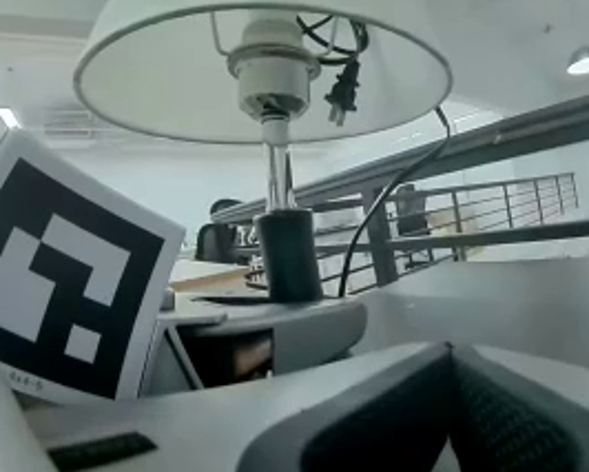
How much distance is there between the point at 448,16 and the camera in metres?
3.154

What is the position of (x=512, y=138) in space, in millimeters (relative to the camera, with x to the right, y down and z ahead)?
(374, -169, 485)

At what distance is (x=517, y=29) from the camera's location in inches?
129.67

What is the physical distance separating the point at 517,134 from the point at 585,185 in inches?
235.90

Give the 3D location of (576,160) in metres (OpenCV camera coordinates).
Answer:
(4.949, -1.240, 4.415)

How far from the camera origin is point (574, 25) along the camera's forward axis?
9.356 ft

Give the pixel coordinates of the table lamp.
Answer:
[271, 29]

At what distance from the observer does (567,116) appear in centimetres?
38.4

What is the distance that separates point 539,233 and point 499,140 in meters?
0.194

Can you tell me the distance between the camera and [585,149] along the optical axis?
427.5cm

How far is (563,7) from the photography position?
2.625 meters

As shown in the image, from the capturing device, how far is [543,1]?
265.2 cm

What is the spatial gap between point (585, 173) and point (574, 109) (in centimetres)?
606.0

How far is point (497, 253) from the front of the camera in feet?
11.200
